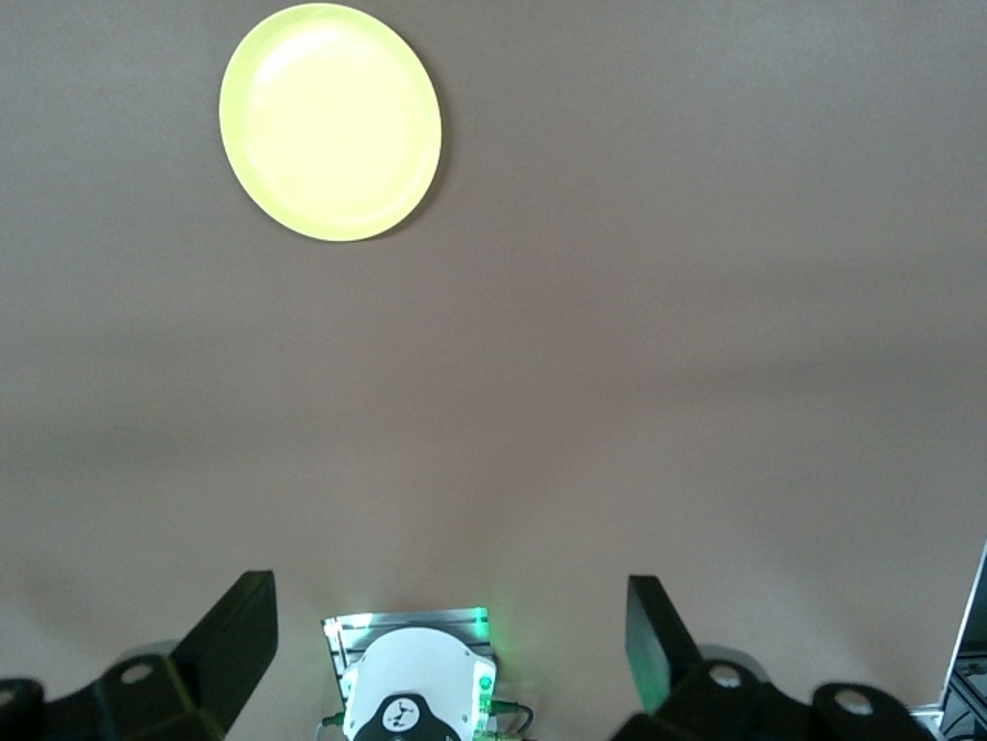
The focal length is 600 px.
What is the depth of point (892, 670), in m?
0.753
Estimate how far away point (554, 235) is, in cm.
55.1
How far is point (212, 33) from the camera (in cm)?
48.8
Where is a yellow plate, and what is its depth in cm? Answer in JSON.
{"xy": [330, 124], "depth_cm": 51.1}
